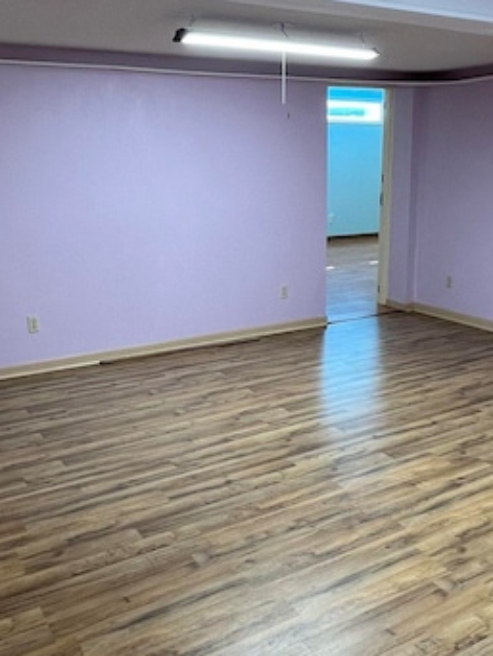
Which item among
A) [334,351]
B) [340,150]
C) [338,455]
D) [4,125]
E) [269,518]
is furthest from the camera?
[340,150]

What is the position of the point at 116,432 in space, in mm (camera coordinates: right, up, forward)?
(-813, -654, 4143)

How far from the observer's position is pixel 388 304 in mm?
7209

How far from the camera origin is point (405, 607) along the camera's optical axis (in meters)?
2.48

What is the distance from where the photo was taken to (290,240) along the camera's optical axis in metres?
6.17

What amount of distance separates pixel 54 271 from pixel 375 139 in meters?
7.83

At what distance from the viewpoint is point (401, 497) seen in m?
3.27

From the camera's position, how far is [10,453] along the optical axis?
3871mm

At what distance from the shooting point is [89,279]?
17.4 ft

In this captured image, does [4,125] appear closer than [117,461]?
No

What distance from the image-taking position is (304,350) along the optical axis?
5795mm

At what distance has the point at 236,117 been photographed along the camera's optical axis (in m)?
5.66

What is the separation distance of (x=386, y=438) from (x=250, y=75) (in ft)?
10.6

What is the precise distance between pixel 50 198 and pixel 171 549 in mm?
3152

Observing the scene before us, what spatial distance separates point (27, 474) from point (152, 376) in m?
1.69

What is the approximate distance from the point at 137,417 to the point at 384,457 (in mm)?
1653

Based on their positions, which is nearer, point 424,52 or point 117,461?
point 117,461

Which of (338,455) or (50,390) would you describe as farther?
(50,390)

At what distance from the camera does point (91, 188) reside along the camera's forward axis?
17.0 feet

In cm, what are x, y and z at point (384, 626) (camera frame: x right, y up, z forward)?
(50, -108, 238)

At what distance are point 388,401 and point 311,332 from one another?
6.13ft

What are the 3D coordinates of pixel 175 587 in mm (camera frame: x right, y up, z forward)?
(-279, -1033, 2636)

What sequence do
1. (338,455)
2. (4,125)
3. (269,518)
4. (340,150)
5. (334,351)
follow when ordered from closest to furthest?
(269,518), (338,455), (4,125), (334,351), (340,150)
